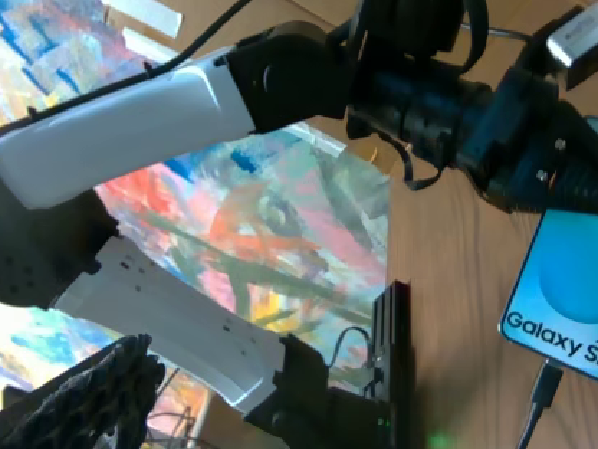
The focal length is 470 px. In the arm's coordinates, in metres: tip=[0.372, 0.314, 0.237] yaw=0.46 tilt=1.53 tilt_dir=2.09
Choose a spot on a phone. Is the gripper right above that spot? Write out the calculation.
Phone: at (595, 259)
Spot straight below the gripper: below the image
Error right in the image ~ 0.002 m
Error up in the image ~ 0.145 m
Image right, in the arm's axes = (cos(yaw), sin(yaw)) = (cos(0.46), sin(0.46)) = (0.896, 0.444)
Image up, in the arm's axes = (-sin(yaw), cos(yaw)) = (-0.444, 0.896)
Move = error right * image right + error up * image up = 0.002 * (0.896, 0.444) + 0.145 * (-0.444, 0.896) = (-0.063, 0.131) m
Target = tip + move = (0.372, 0.314) + (-0.063, 0.131) = (0.309, 0.445) m
Length of the move = sqrt((-0.063)**2 + 0.131**2) = 0.145 m
Lined up (within 0.02 m)? 0.145 >= 0.02, so no
